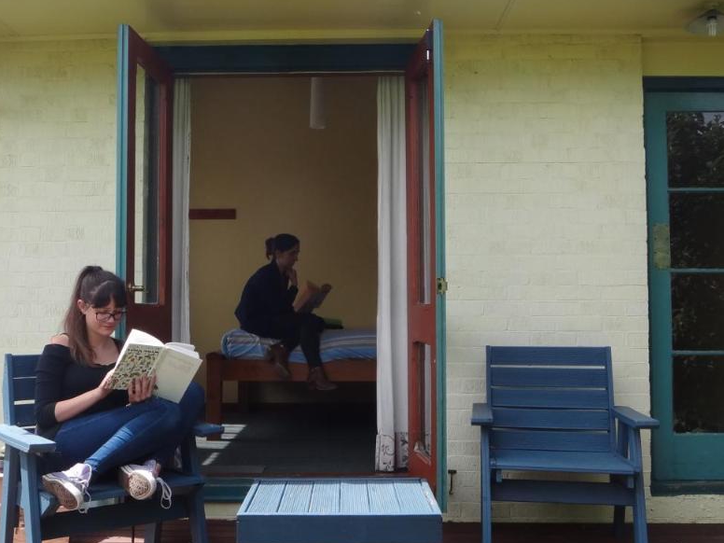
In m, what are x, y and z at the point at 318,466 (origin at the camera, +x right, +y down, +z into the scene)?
(-0.24, 1.08, 4.39)

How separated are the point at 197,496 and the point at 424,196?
6.15ft

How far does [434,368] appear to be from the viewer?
3.51 metres

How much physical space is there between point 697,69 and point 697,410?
1.75 m

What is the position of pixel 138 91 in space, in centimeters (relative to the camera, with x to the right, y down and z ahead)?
(-110, -89, 390)

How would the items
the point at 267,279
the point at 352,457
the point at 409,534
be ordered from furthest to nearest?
the point at 267,279, the point at 352,457, the point at 409,534

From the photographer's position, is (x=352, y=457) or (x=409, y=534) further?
(x=352, y=457)

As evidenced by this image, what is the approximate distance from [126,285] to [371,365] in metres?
2.40

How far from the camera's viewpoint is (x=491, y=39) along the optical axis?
160 inches

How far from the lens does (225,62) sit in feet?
13.4

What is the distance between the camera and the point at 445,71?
13.4 ft

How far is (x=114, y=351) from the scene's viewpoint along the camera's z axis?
3165 millimetres

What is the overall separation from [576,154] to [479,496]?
178 cm

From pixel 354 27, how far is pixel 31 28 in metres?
1.62

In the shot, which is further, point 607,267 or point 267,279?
point 267,279

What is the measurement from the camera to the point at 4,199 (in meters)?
4.01

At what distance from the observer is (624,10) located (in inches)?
150

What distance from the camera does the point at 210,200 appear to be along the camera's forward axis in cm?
754

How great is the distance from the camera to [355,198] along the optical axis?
772cm

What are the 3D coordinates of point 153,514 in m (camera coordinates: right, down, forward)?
(-0.79, 0.92, 2.96)

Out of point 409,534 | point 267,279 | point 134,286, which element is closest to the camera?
point 409,534

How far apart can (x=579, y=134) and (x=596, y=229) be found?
48cm

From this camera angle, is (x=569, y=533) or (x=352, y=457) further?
(x=352, y=457)
